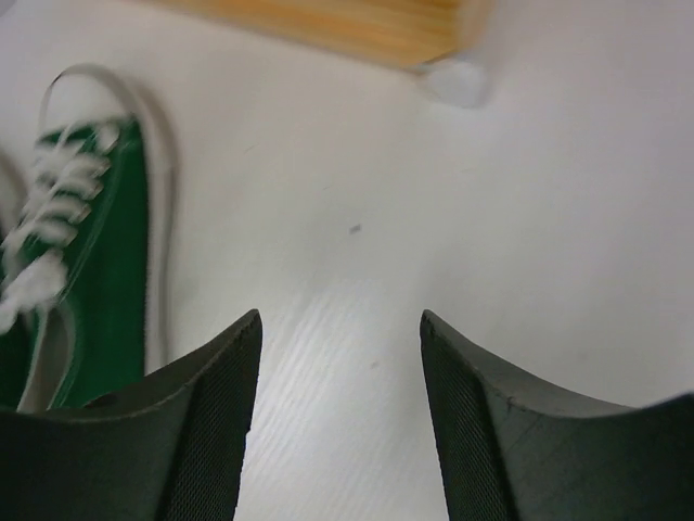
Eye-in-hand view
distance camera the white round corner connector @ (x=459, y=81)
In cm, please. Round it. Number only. 27
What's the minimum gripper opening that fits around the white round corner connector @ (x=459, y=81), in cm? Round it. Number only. 3
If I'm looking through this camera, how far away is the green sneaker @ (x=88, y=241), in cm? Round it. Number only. 26
